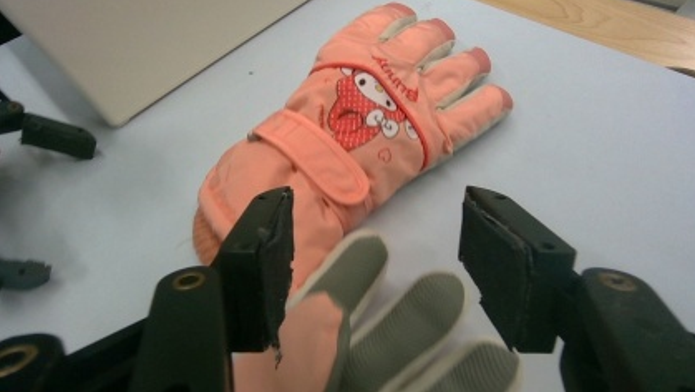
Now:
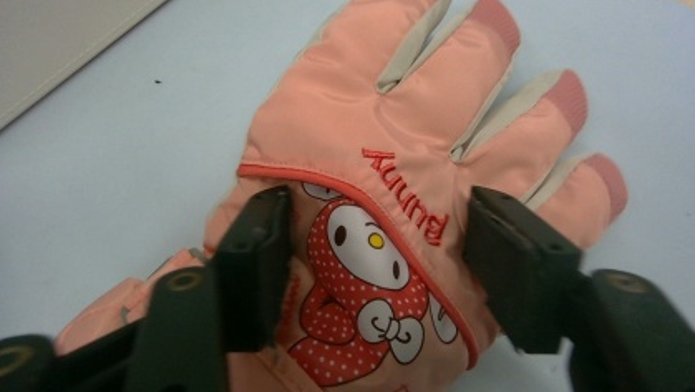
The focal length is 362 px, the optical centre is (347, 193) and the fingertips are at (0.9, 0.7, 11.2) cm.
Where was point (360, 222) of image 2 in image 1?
[372, 80]
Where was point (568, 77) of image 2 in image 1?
[478, 49]
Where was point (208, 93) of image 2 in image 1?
[280, 77]
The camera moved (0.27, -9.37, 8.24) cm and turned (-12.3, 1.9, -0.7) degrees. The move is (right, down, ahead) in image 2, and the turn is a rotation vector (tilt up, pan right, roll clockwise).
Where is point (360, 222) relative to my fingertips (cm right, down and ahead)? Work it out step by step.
In image 1: (372, 80)
Lens distortion: small
Without the rotation = (372, 80) rotated by (12.3, -1.9, 0.7) degrees = (364, -12)
Disparity in y = -12 − 222 = -234 px
Pixels from centre = -12 − 193 = -205 px
Depth = (focal length × move down − pixels from centre × move ahead) ÷ disparity = (362 × (-9.37) − (-205) × 8.24) ÷ (-234) = (-3391.94 − (-1689.2)) ÷ (-234) = -1702.74 ÷ (-234) = 7.3 cm
Right of the camera = (x − centre x) × depth ÷ focal length = (360 − 347) × 7.3 ÷ 362 = 0.3 cm
Down from the camera = (y − centre y) × depth ÷ focal length = (222 − 193) × 7.3 ÷ 362 = 0.6 cm
From the fingertips = (right, down, depth) − fingertips = (0.3, 0.6, 7.3) − (0.9, 0.7, 11.2) = (-0.6, -0.1, -3.9) cm
Between the fingers? maybe
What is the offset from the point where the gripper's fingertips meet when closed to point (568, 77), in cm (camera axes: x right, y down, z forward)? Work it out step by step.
In image 1: (478, 49)
Lens distortion: small
Without the rotation = (478, 49) rotated by (12.3, -1.9, 0.7) degrees = (482, -47)
Disparity in y = -47 − 77 = -124 px
Pixels from centre = -47 − 193 = -240 px
Depth = (focal length × move down − pixels from centre × move ahead) ÷ disparity = (362 × (-9.37) − (-240) × 8.24) ÷ (-124) = (-3391.94 − (-1977.6)) ÷ (-124) = -1414.34 ÷ (-124) = 11.4 cm
Right of the camera = (x − centre x) × depth ÷ focal length = (568 − 347) × 11.4 ÷ 362 = 7.0 cm
Down from the camera = (y − centre y) × depth ÷ focal length = (77 − 193) × 11.4 ÷ 362 = -3.7 cm
From the fingertips = (right, down, depth) − fingertips = (7.0, -3.7, 11.4) − (0.9, 0.7, 11.2) = (6.1, -4.4, 0.2) cm
Between the fingers? no
